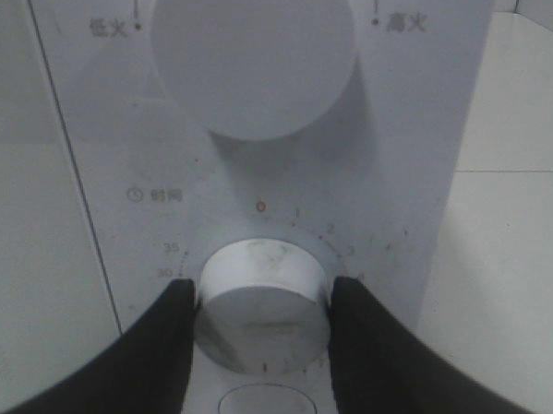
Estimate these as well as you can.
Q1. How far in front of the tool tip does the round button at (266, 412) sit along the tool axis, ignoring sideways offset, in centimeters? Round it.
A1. 3

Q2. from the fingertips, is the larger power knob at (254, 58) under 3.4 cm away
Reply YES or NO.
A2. NO

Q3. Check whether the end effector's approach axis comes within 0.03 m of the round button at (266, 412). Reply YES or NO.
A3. NO

